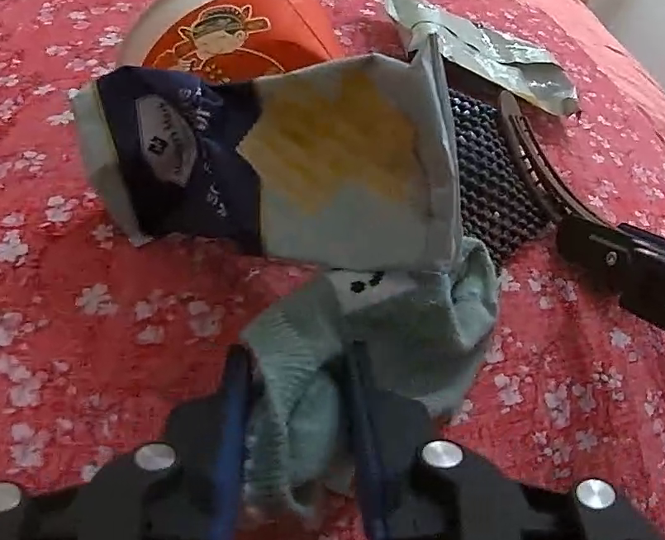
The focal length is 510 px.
The distance from the camera to the surface at x=314, y=535 is 11.6 centimetres.
Seen from the camera, the surface at x=592, y=265 lies at a depth of 17.6 centimetres.
The photo places the surface at x=202, y=483 at a depth of 7.4 centimetres.
Comparing the surface at x=372, y=300 and the surface at x=21, y=506, the more distant object is the surface at x=372, y=300.
The distance between the camera and the surface at x=547, y=425 comes out to 15.7 centimetres.
The distance from the camera to the surface at x=453, y=476 is 7.6 centimetres.
